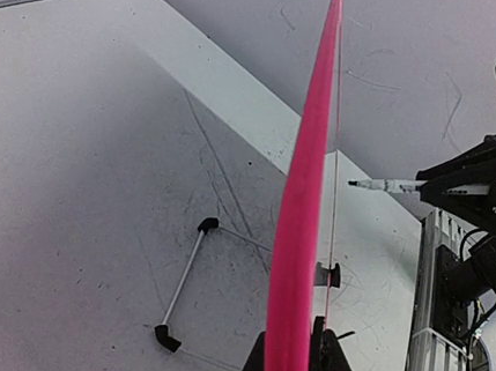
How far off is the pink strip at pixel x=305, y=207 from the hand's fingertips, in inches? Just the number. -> 2.1
